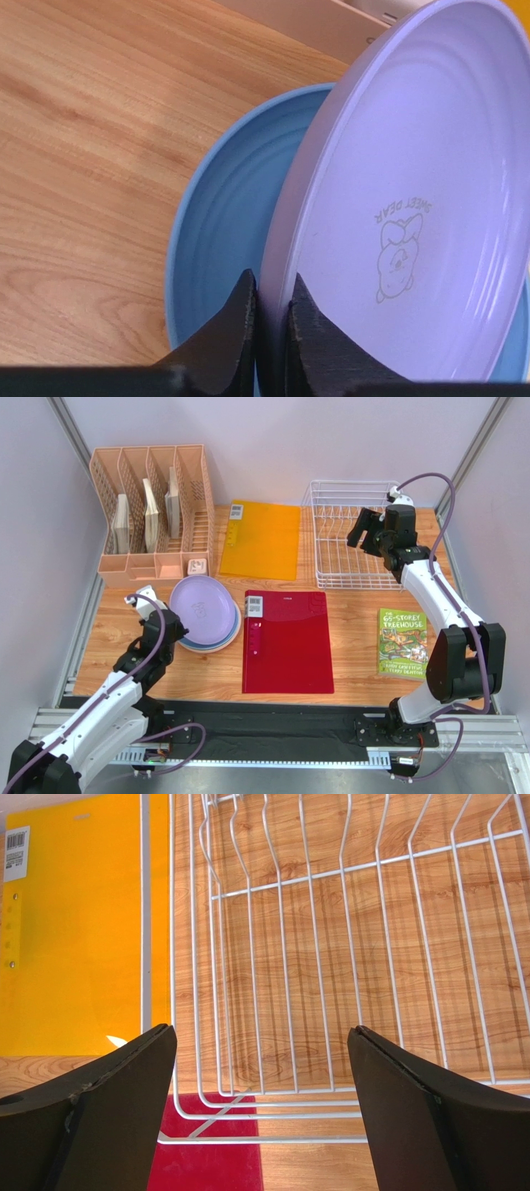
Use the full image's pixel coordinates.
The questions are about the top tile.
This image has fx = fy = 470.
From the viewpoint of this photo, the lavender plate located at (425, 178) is 176 mm away.
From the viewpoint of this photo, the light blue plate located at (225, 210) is 213 mm away.
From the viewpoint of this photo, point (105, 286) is 223 mm away.
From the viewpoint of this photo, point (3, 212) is 220 mm away.
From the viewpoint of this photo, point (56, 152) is 233 mm away.
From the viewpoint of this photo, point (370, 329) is 171 mm away.
